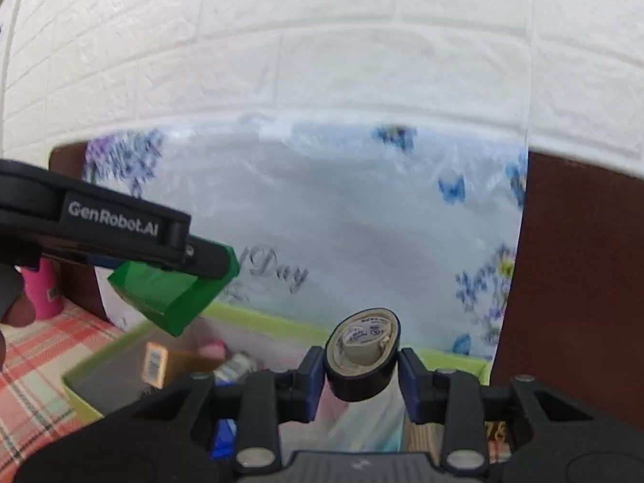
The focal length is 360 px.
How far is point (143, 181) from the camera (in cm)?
31.5
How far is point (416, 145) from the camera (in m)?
0.233
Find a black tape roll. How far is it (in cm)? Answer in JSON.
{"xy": [360, 352], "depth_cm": 13.7}
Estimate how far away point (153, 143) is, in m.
0.300
